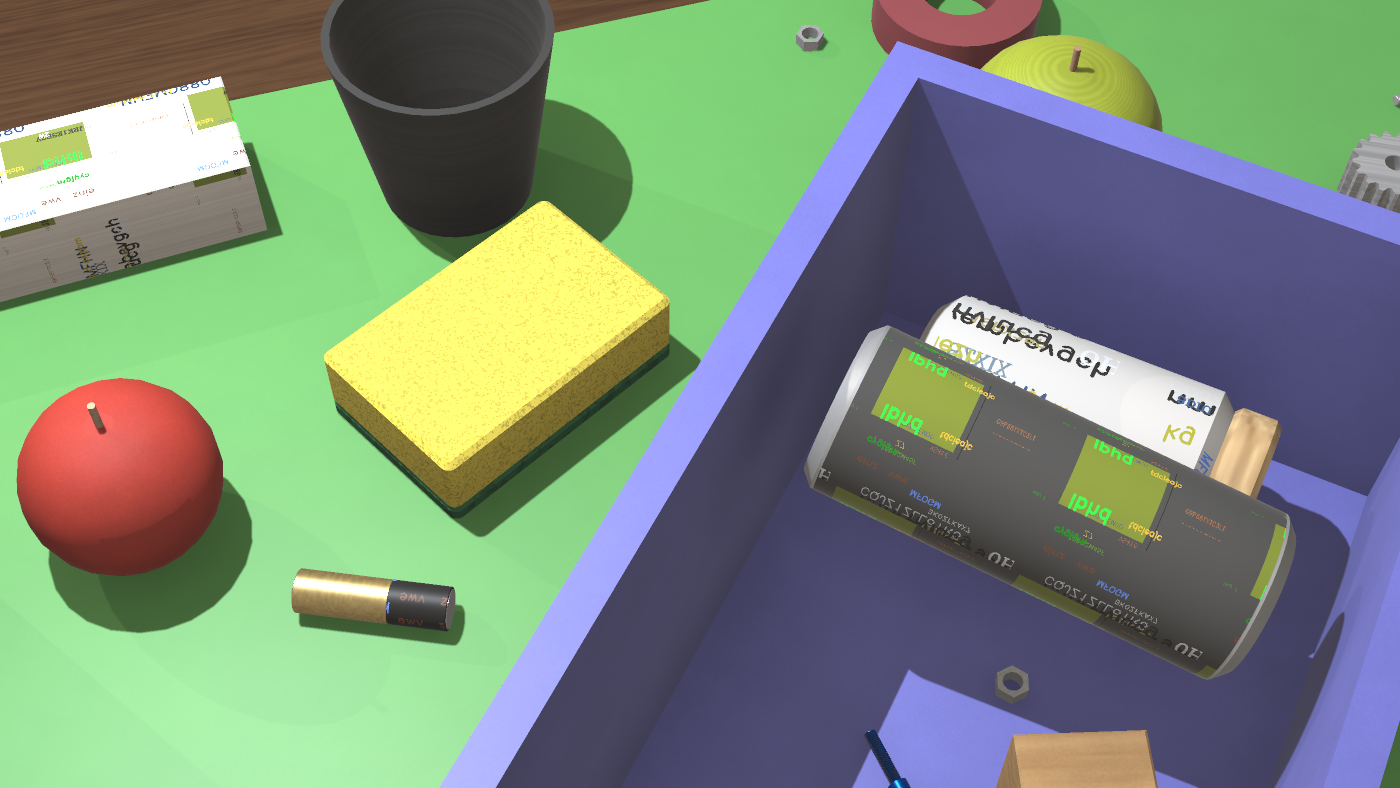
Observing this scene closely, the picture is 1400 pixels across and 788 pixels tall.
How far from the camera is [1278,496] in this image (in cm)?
64.2

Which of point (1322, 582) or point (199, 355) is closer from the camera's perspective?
point (1322, 582)

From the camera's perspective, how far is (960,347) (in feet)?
1.954

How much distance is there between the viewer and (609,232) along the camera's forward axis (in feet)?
2.330

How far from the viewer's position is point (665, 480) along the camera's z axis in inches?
19.81

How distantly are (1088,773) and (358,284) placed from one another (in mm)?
316

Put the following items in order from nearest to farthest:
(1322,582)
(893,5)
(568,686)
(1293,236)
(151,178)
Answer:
1. (568,686)
2. (1293,236)
3. (1322,582)
4. (151,178)
5. (893,5)

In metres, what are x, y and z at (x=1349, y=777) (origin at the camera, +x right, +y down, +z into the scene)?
(0.155, 0.092, 0.456)

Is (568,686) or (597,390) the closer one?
(568,686)

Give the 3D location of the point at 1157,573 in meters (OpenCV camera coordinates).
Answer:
(0.126, 0.049, 0.526)

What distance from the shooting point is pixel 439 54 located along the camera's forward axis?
71.2cm

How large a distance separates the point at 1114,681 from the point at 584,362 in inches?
7.86

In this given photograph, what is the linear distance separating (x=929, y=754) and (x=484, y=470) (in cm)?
17.0

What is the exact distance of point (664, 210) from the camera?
2.352 ft

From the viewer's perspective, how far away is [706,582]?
581 millimetres

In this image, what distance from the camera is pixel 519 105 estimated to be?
0.655 m

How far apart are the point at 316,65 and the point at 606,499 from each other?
110.8cm
